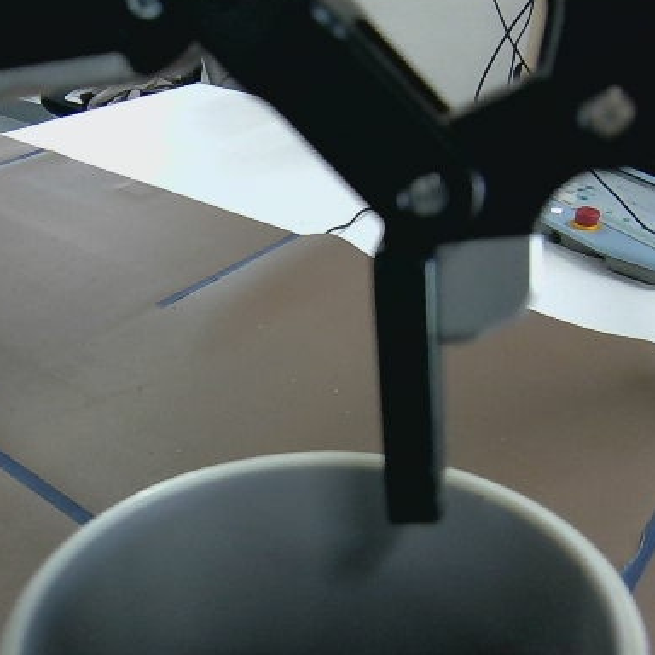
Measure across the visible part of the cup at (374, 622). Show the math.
Actual size ≈ 8.4 cm
Edge pixels: (7, 622), (640, 622)
Apparent size = 640 - 7 = 633 px
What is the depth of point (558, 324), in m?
0.63
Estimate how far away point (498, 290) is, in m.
0.13
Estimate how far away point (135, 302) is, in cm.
67.1
